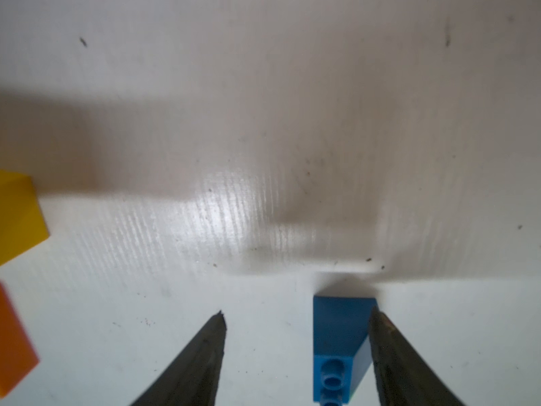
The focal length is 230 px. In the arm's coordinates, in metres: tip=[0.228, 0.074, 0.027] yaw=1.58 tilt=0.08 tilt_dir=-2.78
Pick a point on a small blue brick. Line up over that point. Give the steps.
Small blue brick: at (341, 327)
Spot straight below the gripper: (294, 287)
Error right in the picture ≈ 0.022 m
Error up in the picture ≈ -0.006 m
Picture right, in the arm's axes = (cos(yaw), sin(yaw)) = (cos(1.58), sin(1.58)) = (-0.009, 1.000)
Picture up, in the arm's axes = (-sin(yaw), cos(yaw)) = (-1.000, -0.009)
Move = error right × picture right + error up × picture up = 0.022 × (-0.009, 1.000) + (-0.006) × (-1.000, -0.009) = (0.006, 0.022) m
New position = tip + move = (0.228, 0.074) + (0.006, 0.022) = (0.234, 0.096) m
Length of the move = √(0.006² + 0.022²) = 0.023 m
Lined up already (within 0.02 m)? 0.023 ≥ 0.02, so no
